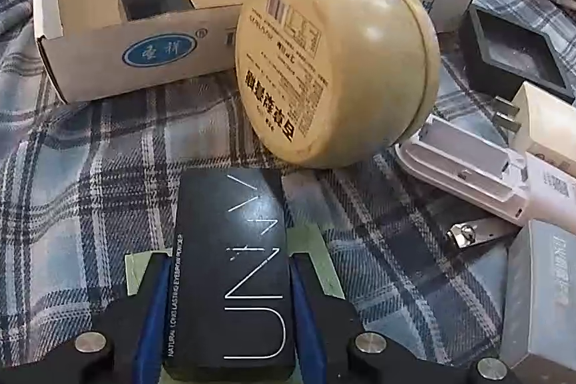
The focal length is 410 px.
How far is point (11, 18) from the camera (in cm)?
21.8
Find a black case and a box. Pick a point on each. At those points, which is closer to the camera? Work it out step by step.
Black case: pixel (233, 277), depth ≈ 11.0 cm
Box: pixel (96, 67), depth ≈ 16.1 cm
Comparison: 11.0 < 16.1
Closer: black case
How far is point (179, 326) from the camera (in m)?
0.101
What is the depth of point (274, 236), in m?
0.118
